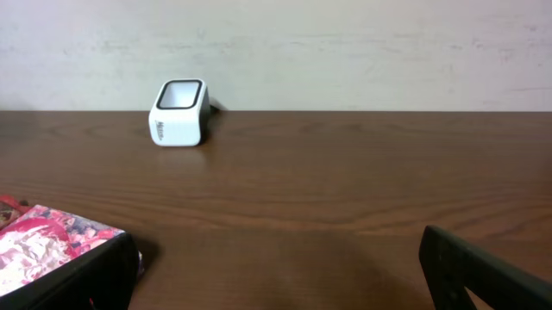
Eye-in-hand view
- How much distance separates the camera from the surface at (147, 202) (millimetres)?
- About 365 millimetres.
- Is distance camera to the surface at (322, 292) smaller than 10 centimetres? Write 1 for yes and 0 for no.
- 0
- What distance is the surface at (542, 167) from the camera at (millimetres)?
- Somewhere near 396 millimetres.
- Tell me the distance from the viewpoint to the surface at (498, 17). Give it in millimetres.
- About 483 millimetres.
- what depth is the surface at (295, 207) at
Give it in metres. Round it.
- I'd say 0.35 metres.
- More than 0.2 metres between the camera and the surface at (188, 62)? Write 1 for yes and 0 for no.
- 1
